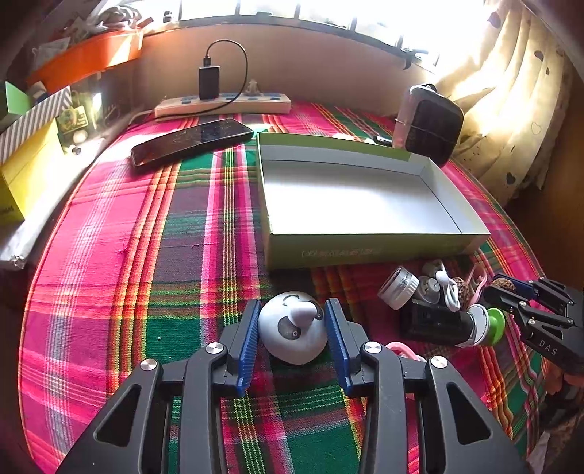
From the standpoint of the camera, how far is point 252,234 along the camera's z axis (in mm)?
169

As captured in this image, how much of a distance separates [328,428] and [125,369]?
0.122 metres

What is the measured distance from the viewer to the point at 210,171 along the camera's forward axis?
0.701 feet

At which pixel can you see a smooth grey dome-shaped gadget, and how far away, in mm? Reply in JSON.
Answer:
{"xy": [292, 328], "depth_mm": 106}

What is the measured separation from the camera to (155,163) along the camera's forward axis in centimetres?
20.5

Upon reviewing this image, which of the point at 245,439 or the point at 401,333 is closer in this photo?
the point at 245,439

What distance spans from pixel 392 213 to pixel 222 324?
18.7 centimetres

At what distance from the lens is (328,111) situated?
0.427 m

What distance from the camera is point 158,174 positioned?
0.202 m

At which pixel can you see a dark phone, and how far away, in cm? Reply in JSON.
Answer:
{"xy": [192, 140], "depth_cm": 23.6}

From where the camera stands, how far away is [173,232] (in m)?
0.159

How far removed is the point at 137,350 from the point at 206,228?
0.104 meters

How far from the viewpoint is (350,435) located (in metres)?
0.090

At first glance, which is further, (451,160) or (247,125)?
(451,160)

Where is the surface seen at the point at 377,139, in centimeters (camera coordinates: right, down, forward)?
(14.9, -19.0, 34.2)

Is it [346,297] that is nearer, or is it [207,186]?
[346,297]

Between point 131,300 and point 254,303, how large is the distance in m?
0.088

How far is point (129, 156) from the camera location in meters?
0.222

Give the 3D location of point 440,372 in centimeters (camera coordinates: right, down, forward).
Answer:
(5.1, 4.3, 5.6)
